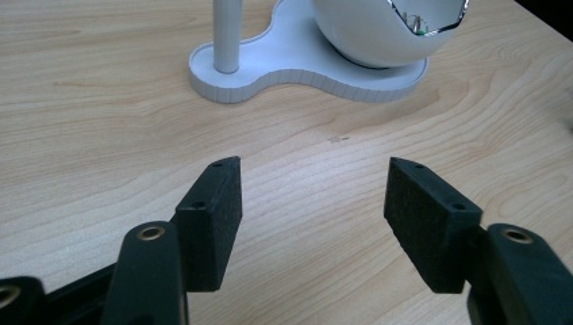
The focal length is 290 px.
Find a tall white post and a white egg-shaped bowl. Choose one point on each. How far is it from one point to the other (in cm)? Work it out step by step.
Tall white post: pixel (227, 58), depth ~ 22.3 cm
White egg-shaped bowl: pixel (366, 26), depth ~ 21.7 cm
Offset in the image plane ~ 10.7 cm
Depth offset = 22.3 - 21.7 = 0.6 cm
Distance = sqrt(offset in the image plane**2 + depth offset**2) = sqrt(10.7**2 + 0.6**2) = 10.7 cm
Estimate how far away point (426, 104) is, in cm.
28.6
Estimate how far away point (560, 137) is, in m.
0.304
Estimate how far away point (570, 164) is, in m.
0.285
